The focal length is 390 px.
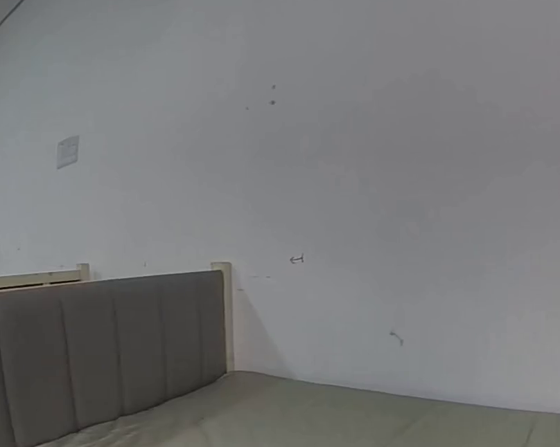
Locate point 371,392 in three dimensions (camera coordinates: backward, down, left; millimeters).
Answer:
(-1060, 490, -274)

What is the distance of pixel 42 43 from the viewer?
232.9cm

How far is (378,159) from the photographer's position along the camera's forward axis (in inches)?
45.34

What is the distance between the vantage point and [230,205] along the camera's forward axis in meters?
1.405

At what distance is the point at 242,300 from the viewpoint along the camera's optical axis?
1.356 m

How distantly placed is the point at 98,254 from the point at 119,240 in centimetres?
18.5

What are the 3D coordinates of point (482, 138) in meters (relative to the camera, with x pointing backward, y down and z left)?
(-1.004, -0.259, -0.555)

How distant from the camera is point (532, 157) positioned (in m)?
0.932

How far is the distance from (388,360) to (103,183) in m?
1.497

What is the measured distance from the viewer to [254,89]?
1388mm

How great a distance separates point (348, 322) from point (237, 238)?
49.0cm

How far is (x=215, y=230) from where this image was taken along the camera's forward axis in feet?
4.697

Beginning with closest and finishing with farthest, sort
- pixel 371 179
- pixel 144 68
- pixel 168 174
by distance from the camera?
pixel 371 179
pixel 168 174
pixel 144 68

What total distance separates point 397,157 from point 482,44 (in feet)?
1.457

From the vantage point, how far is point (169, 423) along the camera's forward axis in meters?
0.841

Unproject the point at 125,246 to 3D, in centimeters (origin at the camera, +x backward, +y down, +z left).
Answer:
(-168.4, 8.4, 69.2)

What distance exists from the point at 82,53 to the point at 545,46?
220.4cm

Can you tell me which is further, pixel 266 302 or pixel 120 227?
pixel 120 227

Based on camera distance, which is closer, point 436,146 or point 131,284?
point 131,284

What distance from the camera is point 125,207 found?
1.693 m

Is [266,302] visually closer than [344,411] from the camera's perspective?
No

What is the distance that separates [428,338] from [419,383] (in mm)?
139

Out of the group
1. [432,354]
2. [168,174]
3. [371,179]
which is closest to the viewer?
[432,354]
